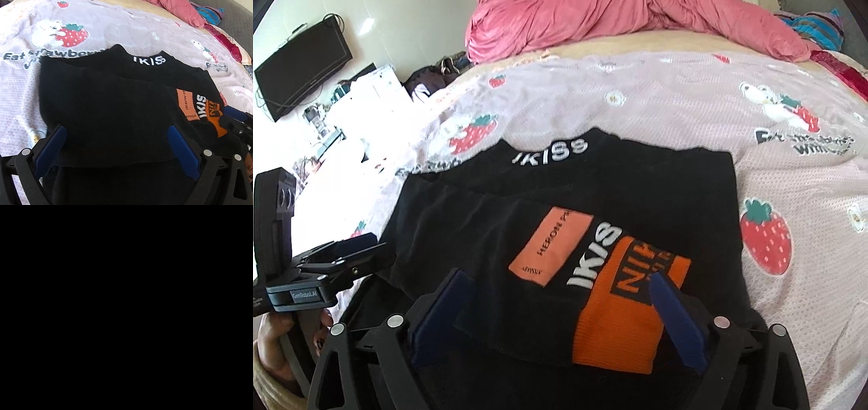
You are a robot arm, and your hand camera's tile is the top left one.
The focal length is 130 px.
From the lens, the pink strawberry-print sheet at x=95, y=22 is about 12.5 inches away.
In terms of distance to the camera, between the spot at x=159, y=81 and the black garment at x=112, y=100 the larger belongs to the spot at x=159, y=81.
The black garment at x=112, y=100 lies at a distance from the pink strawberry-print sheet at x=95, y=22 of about 11.3 inches.
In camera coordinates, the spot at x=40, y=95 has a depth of 5.5 inches.
